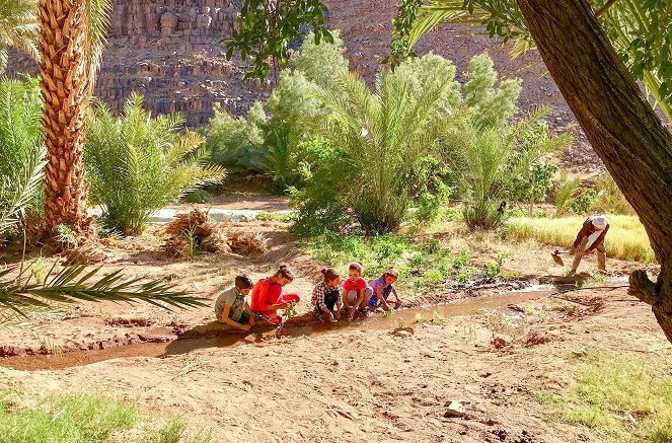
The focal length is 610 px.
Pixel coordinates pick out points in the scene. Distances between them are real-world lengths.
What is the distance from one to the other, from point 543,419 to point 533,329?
214 cm

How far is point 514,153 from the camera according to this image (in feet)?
37.3

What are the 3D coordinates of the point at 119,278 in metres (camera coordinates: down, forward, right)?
(0.21, 2.25, -0.80)

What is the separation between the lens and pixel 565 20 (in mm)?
2297

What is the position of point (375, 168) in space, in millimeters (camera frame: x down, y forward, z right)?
(-890, 10258, 668)

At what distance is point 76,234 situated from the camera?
800cm

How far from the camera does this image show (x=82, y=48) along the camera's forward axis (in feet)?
26.1

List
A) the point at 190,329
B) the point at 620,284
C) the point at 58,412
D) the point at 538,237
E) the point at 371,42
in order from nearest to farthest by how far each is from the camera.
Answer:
the point at 58,412 → the point at 190,329 → the point at 620,284 → the point at 538,237 → the point at 371,42

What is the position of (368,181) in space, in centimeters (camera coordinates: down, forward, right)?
(-68, 1047, 56)

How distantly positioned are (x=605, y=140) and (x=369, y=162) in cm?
794

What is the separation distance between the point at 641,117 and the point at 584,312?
402 centimetres

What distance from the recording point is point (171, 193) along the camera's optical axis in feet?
31.9

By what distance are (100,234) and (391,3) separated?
3859 cm

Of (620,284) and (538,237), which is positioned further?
(538,237)

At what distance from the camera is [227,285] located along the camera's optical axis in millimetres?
6992

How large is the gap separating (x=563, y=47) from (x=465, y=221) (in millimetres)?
9221

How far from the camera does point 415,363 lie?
455 centimetres

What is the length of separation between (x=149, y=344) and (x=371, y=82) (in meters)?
33.9

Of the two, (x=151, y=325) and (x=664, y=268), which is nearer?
(x=664, y=268)

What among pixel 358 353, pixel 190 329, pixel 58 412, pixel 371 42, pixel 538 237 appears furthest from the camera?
pixel 371 42

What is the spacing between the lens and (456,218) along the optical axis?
12.0m

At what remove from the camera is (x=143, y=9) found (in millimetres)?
44875

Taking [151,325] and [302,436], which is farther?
[151,325]
